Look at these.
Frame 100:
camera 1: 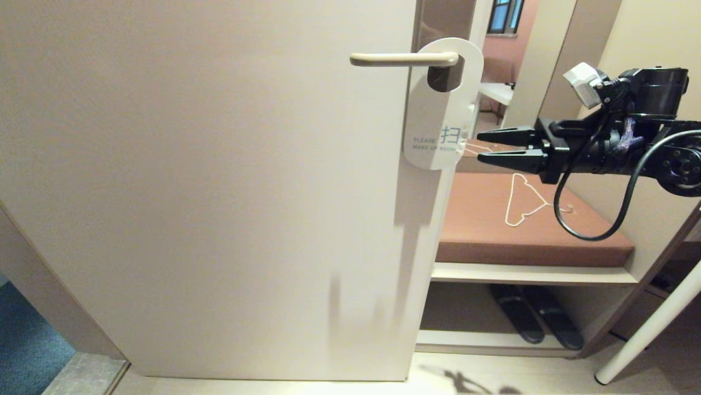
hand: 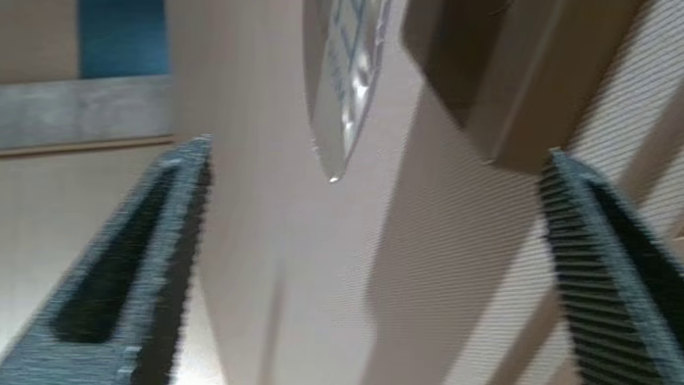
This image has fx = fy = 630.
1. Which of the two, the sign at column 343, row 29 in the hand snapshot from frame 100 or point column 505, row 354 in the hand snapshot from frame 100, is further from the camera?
point column 505, row 354 in the hand snapshot from frame 100
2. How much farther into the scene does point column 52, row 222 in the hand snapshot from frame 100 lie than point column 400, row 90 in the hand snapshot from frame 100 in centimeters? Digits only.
94.9
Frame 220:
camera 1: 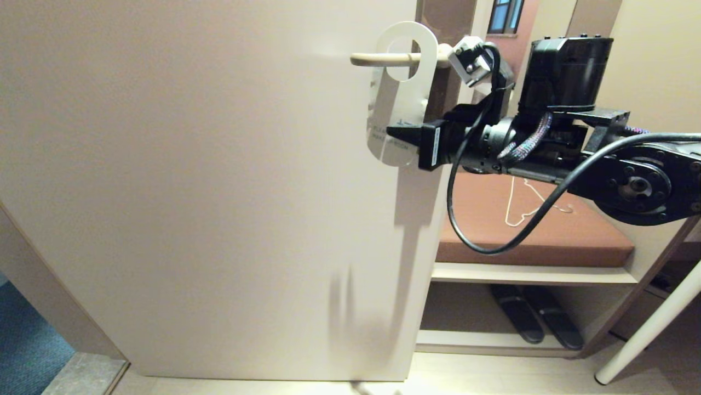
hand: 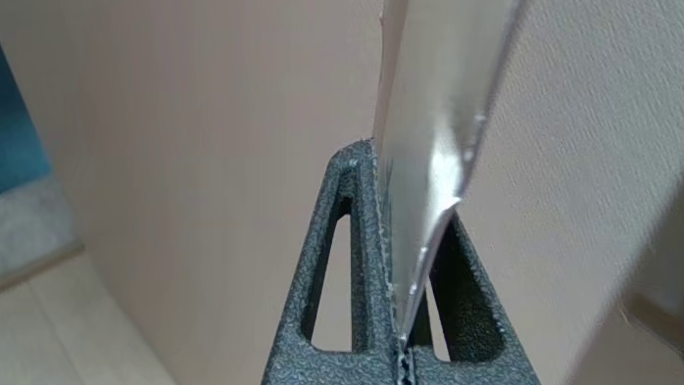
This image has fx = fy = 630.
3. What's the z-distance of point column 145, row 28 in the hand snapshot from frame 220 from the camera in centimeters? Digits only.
39.3
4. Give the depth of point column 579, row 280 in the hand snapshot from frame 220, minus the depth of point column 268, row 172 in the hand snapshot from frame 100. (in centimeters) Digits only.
-32.0
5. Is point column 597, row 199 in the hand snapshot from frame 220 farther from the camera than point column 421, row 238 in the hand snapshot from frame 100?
no
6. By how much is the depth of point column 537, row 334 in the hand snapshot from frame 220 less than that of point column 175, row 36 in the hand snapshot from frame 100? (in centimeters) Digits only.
78.9
